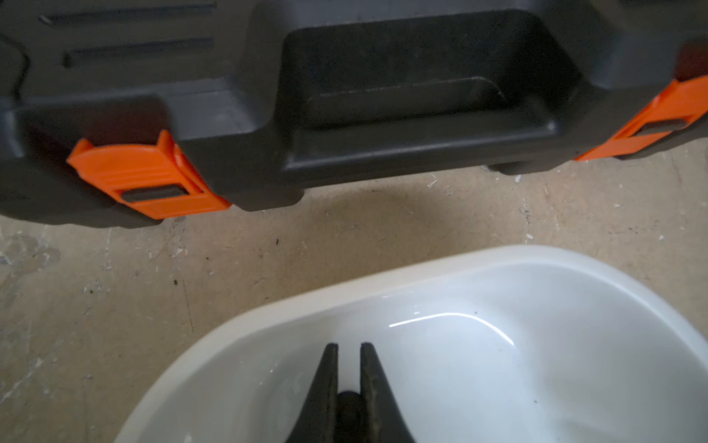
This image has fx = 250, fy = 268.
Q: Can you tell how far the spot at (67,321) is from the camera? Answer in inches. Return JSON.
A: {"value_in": 5.0}
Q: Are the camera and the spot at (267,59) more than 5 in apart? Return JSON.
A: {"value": false}
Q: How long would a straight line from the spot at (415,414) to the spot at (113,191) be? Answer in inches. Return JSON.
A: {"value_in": 6.0}
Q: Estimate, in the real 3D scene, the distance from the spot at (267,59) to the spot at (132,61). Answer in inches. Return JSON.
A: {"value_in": 1.7}
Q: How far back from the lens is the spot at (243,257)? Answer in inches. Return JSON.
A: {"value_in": 5.5}
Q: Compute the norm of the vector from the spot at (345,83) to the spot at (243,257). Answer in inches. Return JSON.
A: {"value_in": 4.0}
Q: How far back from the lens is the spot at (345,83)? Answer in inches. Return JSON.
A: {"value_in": 4.7}
